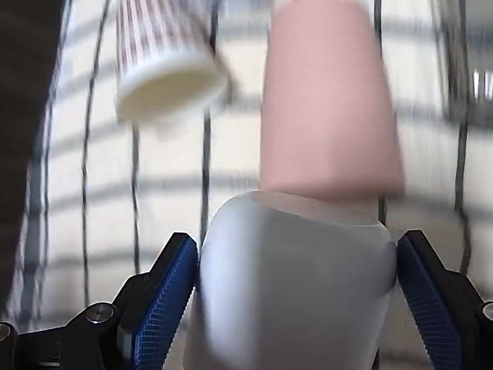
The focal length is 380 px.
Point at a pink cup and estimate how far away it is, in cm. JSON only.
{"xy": [329, 142], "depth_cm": 16.2}
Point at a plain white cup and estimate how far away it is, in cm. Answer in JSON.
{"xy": [296, 282], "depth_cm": 9.6}
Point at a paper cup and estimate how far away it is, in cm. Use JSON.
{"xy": [167, 68], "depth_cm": 19.8}
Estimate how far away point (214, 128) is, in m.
0.26
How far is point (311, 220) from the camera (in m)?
0.10
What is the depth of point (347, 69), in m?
0.17
